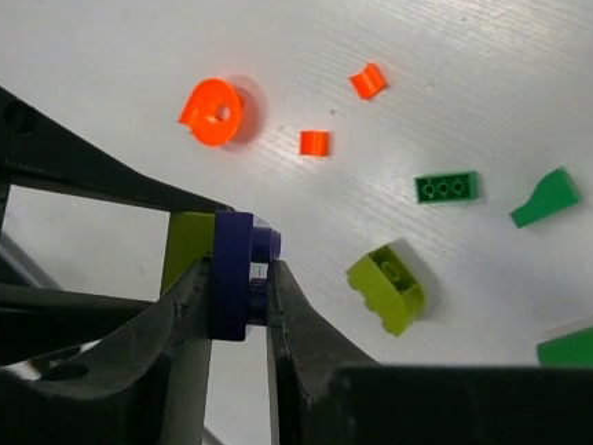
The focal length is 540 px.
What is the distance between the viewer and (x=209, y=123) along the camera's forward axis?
376 millimetres

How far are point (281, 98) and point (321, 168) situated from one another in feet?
0.18

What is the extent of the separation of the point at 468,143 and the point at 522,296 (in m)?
0.09

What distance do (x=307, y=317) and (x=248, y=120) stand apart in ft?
0.96

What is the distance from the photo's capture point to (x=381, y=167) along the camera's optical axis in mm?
335

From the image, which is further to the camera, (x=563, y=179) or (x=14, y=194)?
(x=14, y=194)

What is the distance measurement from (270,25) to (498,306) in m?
0.23

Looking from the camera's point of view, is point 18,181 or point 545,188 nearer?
point 18,181

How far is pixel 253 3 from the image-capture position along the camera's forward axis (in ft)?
1.19

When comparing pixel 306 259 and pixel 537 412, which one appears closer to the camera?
pixel 537 412

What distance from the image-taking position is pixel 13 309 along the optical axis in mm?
133

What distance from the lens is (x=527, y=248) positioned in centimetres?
30.0

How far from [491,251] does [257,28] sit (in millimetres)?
207

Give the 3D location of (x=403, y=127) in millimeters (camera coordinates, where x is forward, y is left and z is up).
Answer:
(324, -63, 56)

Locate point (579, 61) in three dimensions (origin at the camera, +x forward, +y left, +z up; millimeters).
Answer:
(274, -140, 80)

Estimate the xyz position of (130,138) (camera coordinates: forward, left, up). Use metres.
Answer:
(0.443, 0.140, 0.070)

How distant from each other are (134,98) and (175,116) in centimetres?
4.8

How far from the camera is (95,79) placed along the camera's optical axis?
1.486ft

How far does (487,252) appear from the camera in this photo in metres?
0.31

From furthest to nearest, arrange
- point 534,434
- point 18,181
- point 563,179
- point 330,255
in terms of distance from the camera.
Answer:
point 330,255 → point 563,179 → point 18,181 → point 534,434

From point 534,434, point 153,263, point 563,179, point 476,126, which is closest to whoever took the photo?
point 534,434

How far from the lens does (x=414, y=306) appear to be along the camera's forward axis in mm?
321

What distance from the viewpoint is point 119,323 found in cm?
15.1
